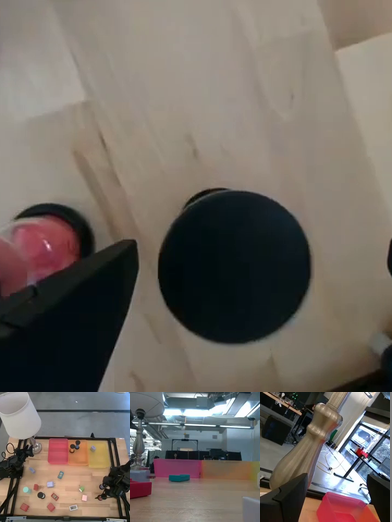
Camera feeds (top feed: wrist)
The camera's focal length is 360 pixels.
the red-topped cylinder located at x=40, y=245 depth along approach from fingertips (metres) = 0.04
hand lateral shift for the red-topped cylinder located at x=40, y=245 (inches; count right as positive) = -4
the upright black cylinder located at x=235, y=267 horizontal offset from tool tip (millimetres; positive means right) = -10
